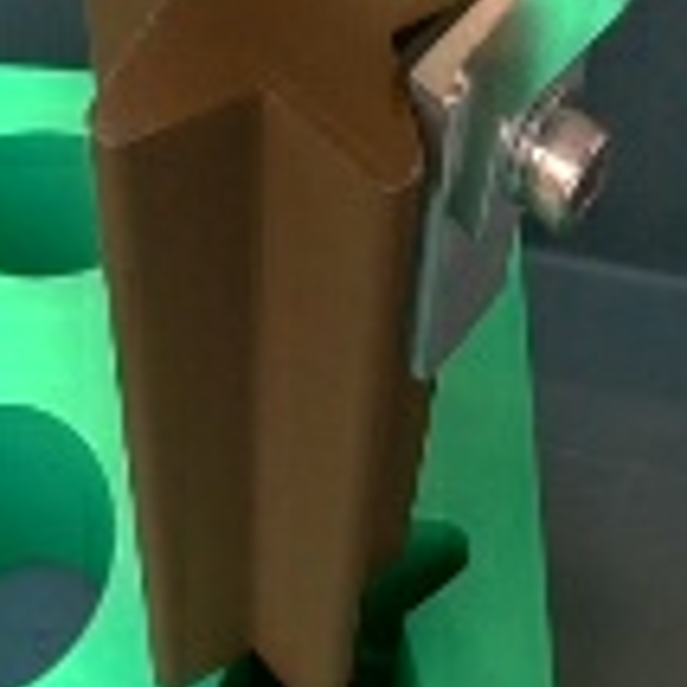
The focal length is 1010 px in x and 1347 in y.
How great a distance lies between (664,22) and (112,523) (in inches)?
6.84

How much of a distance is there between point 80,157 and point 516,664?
0.14 m

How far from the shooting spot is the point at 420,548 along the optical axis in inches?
8.12

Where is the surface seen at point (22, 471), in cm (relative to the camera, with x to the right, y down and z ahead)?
(-7.2, 2.2, 22.0)

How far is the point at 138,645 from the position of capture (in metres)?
0.18

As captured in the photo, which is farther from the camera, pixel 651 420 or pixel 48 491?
pixel 651 420

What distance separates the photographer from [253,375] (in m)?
0.13

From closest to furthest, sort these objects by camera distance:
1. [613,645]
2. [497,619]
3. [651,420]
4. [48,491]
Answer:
[497,619]
[48,491]
[613,645]
[651,420]

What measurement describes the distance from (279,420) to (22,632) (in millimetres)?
122

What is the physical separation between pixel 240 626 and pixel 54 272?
13.8 cm

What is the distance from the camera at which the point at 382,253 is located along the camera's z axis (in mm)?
108

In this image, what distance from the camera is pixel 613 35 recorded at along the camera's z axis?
0.909ft

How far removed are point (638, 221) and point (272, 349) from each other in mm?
201

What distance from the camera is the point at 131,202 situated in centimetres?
10.8

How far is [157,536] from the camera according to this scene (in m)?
0.14

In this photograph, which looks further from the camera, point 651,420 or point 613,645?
point 651,420

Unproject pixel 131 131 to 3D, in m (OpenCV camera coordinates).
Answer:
(-0.022, -0.017, 0.105)

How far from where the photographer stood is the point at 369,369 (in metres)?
0.12

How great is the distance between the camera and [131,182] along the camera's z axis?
4.20 inches

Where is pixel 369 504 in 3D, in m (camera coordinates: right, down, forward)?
(0.003, 0.017, 0.137)

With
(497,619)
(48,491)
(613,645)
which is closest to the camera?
(497,619)

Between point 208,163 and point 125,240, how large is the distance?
0.01 m
